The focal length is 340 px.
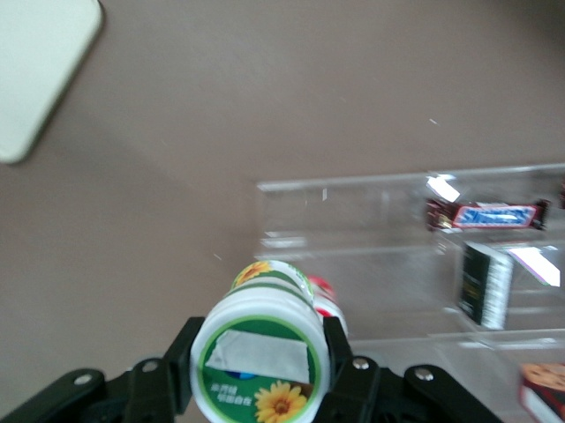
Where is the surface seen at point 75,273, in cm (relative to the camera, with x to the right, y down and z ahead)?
(-31.1, 9.1, 49.6)

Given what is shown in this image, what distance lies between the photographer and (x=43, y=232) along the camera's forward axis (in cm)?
49.1

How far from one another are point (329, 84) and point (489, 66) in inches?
8.22

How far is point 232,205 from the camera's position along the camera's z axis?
474mm

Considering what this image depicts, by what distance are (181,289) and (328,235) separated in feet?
0.742

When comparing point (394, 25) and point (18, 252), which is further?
point (18, 252)

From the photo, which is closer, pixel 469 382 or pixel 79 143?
pixel 469 382

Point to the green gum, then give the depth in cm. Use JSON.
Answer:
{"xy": [261, 352], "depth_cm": 12.7}

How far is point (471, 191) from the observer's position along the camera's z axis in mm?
457

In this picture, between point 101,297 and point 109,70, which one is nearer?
point 109,70

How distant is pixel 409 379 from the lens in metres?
0.099

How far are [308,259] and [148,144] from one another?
0.900ft

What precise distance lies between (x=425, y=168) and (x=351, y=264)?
0.164 metres

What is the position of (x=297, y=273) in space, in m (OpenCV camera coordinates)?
(0.006, 0.036, 0.199)

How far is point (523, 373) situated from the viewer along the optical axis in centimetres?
32.0

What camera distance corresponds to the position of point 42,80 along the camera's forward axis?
46.4 cm

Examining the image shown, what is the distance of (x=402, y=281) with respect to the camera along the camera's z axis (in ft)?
1.546

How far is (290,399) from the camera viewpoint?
12.9 cm
